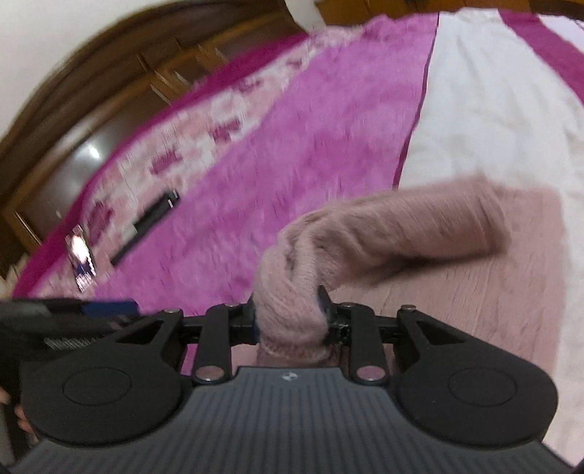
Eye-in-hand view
What's the range from the camera to the spot at 401,88 (metres)?
0.442
camera to the spot at 366,113 distance pls
Answer in metres.
0.432
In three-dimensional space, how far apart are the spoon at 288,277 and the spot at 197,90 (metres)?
not in this picture
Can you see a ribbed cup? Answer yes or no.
no
